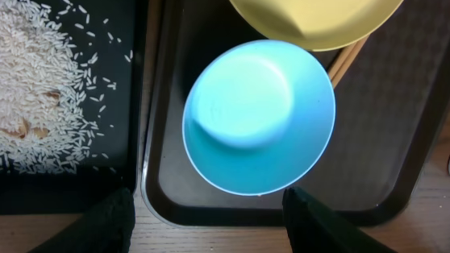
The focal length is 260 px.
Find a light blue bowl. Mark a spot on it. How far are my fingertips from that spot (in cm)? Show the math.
Where the fingertips would meet: at (204, 201), depth ≈ 9.5 cm
Light blue bowl: at (259, 112), depth ≈ 23.9 cm
Ahead = object depth - fingertip depth = 23.9 - 9.5 = 14.4 cm
Right of the fingertips ≈ 4.9 cm
Down from the fingertips ≈ -3.0 cm
Total distance = √(ahead² + right² + down²) = √(14.4² + 4.9² + (-3.0)²) = 15.5 cm
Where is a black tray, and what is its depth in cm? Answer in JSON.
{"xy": [397, 85], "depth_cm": 26.7}
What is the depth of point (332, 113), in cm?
20.6
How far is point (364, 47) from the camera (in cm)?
24.8
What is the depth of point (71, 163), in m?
0.220
